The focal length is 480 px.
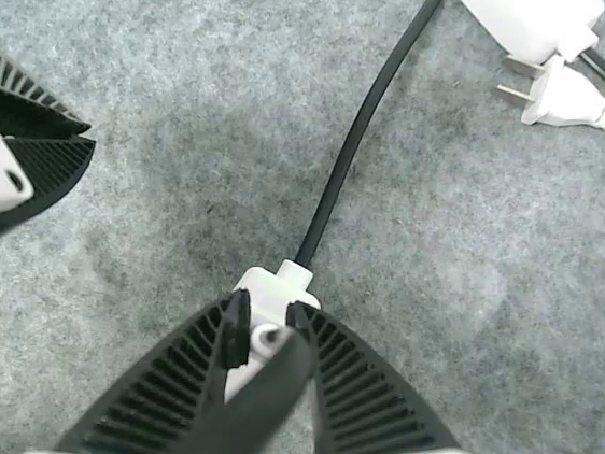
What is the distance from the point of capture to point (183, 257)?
0.182 metres

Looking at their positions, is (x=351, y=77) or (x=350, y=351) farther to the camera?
(x=351, y=77)

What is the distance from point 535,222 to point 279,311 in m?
0.100

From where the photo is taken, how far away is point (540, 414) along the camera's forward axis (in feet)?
0.529

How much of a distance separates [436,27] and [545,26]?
0.145 ft

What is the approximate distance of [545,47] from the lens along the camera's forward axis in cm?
16.8

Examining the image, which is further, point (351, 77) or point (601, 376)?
point (351, 77)

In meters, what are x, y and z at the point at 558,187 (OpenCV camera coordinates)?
(0.093, -0.014, 0.177)

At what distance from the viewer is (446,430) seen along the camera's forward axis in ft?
0.273

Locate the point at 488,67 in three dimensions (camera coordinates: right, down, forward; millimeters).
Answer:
(71, -61, 189)

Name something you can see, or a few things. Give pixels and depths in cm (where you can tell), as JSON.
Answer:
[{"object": "loose white two-prong plug", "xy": [549, 96], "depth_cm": 17.2}, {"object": "white socket block", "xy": [275, 286], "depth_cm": 14.9}, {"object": "black cable", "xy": [355, 135]}]

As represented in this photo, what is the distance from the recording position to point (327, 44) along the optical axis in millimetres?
196

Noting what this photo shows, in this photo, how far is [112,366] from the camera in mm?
175

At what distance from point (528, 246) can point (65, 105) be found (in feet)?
0.527

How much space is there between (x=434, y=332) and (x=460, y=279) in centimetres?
2.1

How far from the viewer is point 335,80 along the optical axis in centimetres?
19.2

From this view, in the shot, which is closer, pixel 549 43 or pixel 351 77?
pixel 549 43

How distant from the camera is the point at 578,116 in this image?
17.4cm
